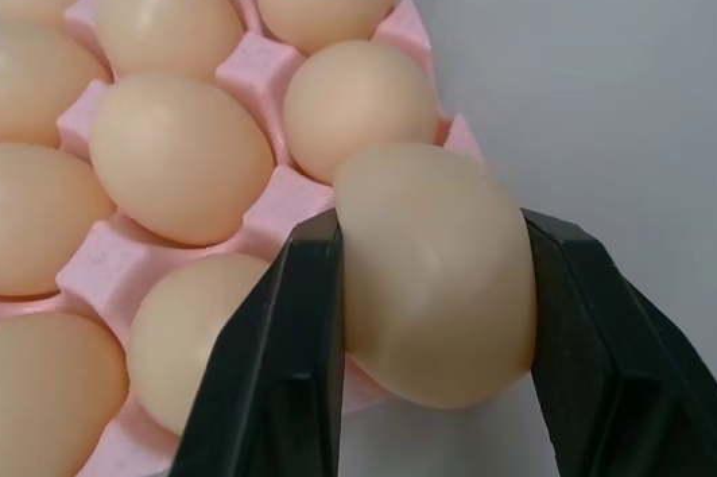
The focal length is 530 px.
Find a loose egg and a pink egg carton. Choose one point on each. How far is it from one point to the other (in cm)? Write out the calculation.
Loose egg: at (433, 270), depth ≈ 8.0 cm
Pink egg carton: at (286, 198), depth ≈ 11.7 cm
Difference in the image plane ≈ 3.0 cm
Depth difference = 11.7 − 8.0 = 3.7 cm
Straight-line distance = √(difference in the image plane² + depth difference²) = √(3.0² + 3.7²) = 4.8 cm
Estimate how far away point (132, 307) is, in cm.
11.5
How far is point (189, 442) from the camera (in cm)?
6.1
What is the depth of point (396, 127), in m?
0.112
